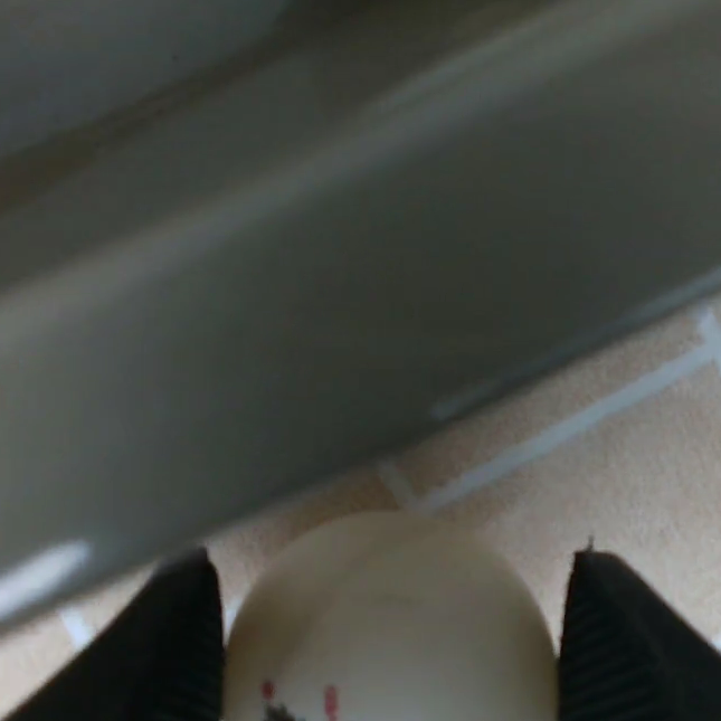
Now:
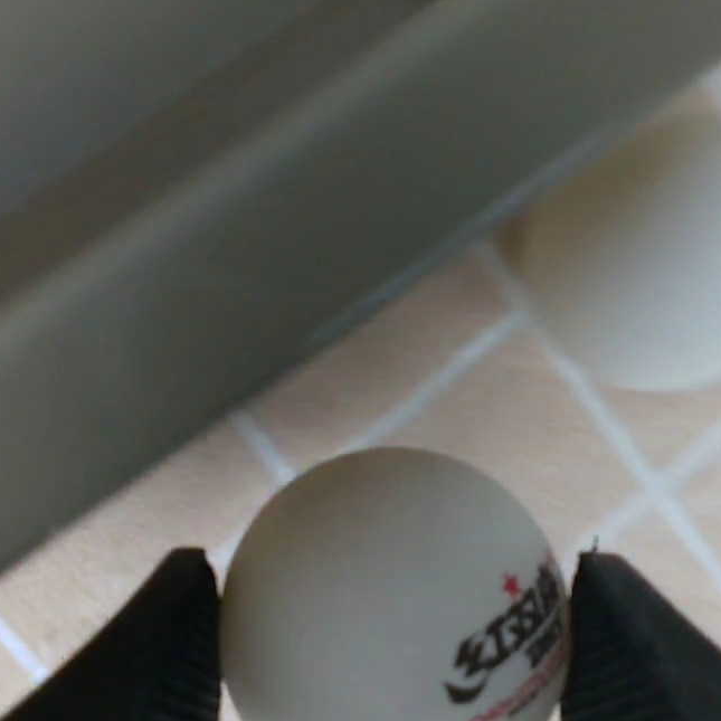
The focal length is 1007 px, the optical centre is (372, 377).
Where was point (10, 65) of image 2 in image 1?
out of view
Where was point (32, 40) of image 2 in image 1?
out of view
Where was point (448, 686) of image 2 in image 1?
out of view
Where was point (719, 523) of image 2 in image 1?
out of view
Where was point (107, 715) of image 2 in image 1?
on the gripper
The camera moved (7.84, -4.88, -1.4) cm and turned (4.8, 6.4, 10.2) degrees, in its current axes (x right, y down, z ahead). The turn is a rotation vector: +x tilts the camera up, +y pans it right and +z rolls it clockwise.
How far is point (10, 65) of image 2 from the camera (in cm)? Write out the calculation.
In image 1: out of view, so can't triangulate
Estimated depth ≈ 14.6 cm
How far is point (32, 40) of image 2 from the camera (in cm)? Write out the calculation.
In image 1: out of view, so can't triangulate
Estimated depth ≈ 14.6 cm
